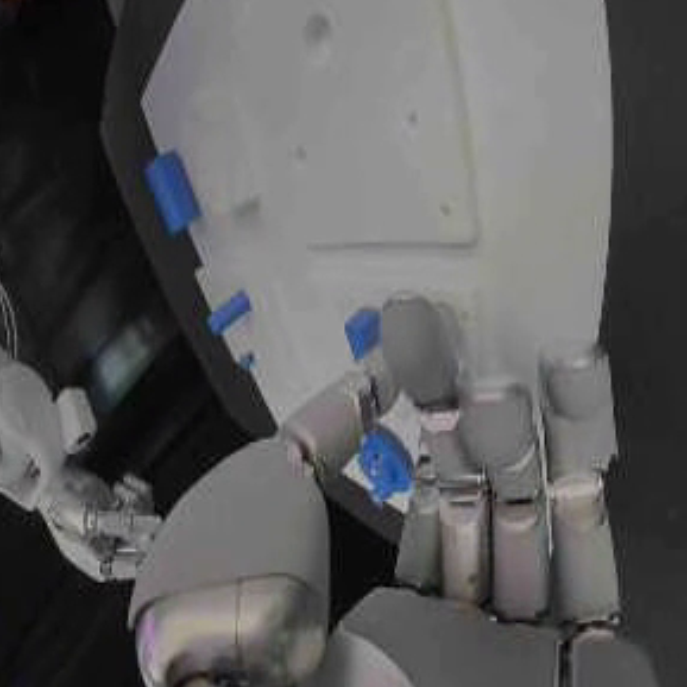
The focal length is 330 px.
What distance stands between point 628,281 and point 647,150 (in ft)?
0.123

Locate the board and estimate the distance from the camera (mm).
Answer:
(383,51), 100 mm

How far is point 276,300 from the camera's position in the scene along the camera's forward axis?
26.2 centimetres

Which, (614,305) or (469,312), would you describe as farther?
(469,312)

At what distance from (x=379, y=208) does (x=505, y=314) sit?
0.211 ft

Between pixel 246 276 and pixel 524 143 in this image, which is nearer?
pixel 524 143

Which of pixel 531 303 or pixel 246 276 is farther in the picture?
pixel 246 276

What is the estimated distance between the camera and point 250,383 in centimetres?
48.0

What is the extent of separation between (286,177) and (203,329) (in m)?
0.422

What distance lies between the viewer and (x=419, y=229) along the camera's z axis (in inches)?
5.02

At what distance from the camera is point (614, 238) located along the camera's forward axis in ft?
0.276

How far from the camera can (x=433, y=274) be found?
139 millimetres

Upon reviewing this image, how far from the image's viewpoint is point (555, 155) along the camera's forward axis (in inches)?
3.27

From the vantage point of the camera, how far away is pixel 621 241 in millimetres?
82

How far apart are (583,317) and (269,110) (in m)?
0.169

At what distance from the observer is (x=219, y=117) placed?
0.186m

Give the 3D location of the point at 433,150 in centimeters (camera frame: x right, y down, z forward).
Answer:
(3.0, -5.5, 10.7)

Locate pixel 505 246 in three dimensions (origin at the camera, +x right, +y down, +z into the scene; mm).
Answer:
(58, -31, 110)
